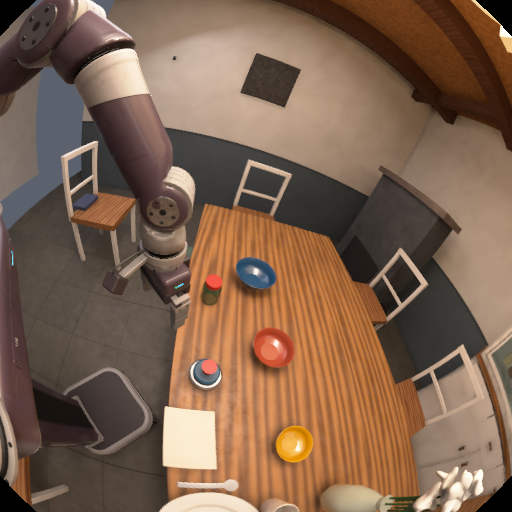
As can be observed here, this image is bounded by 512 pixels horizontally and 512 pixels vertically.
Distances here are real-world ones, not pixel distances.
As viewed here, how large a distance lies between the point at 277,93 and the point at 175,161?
151.4cm

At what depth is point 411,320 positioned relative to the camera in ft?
6.608

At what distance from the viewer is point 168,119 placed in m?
1.899

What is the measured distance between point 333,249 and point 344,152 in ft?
5.827

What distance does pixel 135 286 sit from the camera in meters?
1.462

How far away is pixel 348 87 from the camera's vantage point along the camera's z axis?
1.725 metres

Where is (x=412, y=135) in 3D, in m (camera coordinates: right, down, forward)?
(2.407, -1.853, 2.072)

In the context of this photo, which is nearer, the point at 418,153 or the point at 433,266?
the point at 433,266

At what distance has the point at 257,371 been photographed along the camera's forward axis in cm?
58.9

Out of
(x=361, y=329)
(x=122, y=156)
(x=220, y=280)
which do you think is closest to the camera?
(x=122, y=156)

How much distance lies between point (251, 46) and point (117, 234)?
2558 millimetres

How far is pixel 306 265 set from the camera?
1.128 metres

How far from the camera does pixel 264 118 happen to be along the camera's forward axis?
2028 mm

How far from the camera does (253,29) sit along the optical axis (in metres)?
1.233

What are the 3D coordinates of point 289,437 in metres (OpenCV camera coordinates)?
(0.100, 0.543, 0.430)

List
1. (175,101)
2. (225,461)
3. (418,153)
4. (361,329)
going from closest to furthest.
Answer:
(225,461)
(361,329)
(175,101)
(418,153)

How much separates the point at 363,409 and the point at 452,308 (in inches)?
80.44

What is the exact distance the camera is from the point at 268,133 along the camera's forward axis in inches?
84.99

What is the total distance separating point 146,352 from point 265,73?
2.875 metres

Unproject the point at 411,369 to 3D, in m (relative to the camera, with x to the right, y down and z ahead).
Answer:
(1.899, 1.386, 1.690)

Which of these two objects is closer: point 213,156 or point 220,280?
point 220,280

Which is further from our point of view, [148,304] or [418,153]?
[418,153]

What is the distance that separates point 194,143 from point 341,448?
9.416 feet
